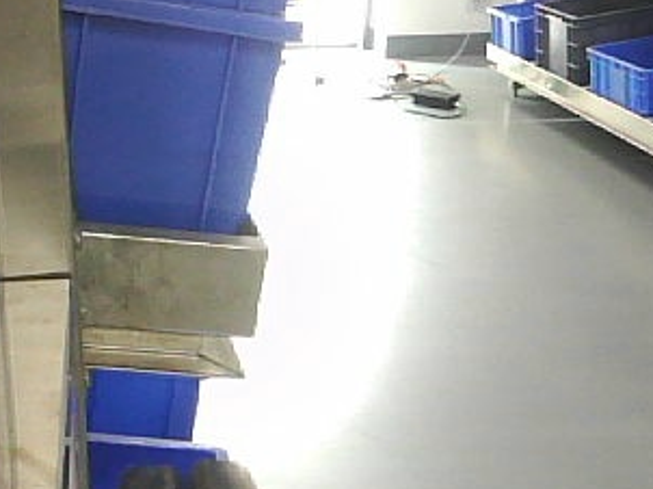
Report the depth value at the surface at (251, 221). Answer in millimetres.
Somewhere near 785mm.
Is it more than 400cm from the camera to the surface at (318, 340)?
no
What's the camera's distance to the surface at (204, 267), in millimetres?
Roughly 731mm from the viewpoint.
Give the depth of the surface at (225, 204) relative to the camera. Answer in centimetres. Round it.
The depth is 77cm.
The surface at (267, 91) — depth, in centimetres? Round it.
75cm.
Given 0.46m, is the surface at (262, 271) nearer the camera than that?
no
